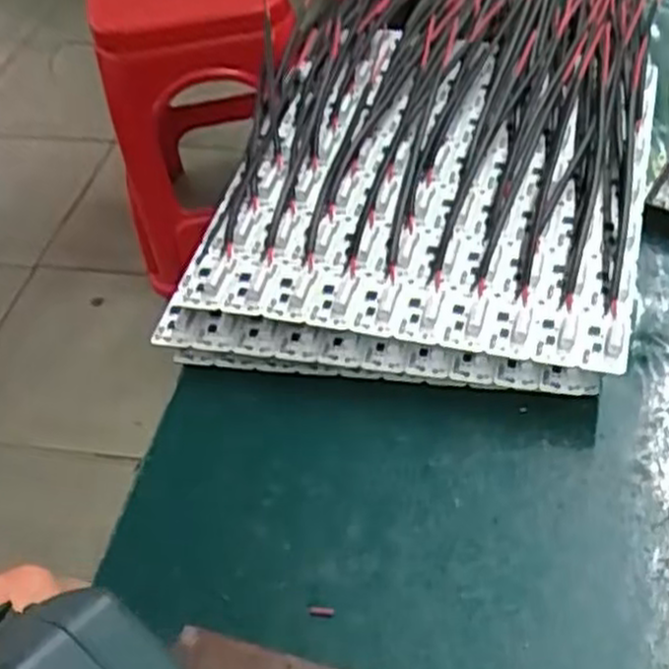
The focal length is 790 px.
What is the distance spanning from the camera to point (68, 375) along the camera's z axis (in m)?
1.261

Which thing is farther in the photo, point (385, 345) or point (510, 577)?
point (385, 345)

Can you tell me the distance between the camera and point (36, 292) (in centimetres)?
140.3

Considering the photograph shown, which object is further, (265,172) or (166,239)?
(166,239)

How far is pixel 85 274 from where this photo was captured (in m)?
1.427

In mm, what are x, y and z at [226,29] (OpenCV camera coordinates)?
(-136, -396, 1135)

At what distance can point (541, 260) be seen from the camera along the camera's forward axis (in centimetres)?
35.9

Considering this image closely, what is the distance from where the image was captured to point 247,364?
14.75 inches

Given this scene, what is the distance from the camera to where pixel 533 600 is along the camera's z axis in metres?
0.284

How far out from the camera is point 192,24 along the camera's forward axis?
46.35 inches

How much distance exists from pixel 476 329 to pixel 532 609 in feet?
0.388

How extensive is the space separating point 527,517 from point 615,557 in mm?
38

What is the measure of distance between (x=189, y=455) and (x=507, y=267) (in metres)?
0.164

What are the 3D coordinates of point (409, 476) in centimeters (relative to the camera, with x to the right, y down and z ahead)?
(3.2, 6.0, 32.7)

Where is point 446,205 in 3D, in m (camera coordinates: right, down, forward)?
(0.055, -0.062, 0.391)

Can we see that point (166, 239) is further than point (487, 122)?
Yes

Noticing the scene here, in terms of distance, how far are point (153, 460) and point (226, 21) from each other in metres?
0.901

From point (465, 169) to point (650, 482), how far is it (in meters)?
0.184

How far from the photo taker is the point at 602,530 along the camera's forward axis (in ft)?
0.982

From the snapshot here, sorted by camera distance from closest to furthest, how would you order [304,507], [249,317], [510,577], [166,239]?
[510,577]
[304,507]
[249,317]
[166,239]

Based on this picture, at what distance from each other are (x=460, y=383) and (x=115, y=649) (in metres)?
0.223

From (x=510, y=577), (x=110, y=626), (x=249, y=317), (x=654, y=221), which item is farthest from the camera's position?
(x=654, y=221)

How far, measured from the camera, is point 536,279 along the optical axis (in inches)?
13.84
